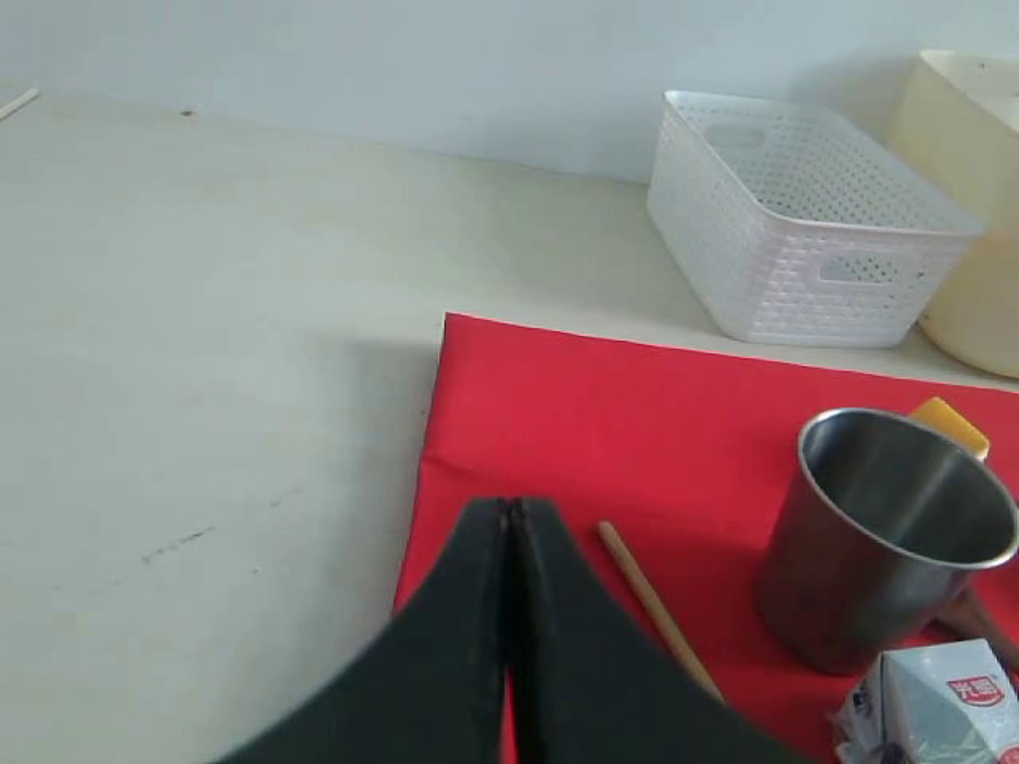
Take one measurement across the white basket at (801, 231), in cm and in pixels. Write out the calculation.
Real span ≈ 22.0 cm
Edge pixels: (648, 205), (965, 250)
Span in the image = √((965 − 648)² + (250 − 205)²) = 320 px
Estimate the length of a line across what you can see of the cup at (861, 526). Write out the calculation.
Real span ≈ 10.0 cm
Edge pixels: (757, 608), (962, 449)
Span in the image = √((962 − 757)² + (608 − 449)²) = 259 px
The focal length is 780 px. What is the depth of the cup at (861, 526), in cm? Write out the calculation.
Distance from the camera = focal length × real span ÷ span in the image = 780 × 10.0 ÷ 259 = 30.1 cm
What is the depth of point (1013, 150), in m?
0.474
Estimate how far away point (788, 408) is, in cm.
42.2
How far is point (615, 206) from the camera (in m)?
0.629
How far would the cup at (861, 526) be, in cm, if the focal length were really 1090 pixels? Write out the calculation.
Distance from the camera = focal length × real span ÷ span in the image = 1090 × 10.0 ÷ 259 = 42.1 cm
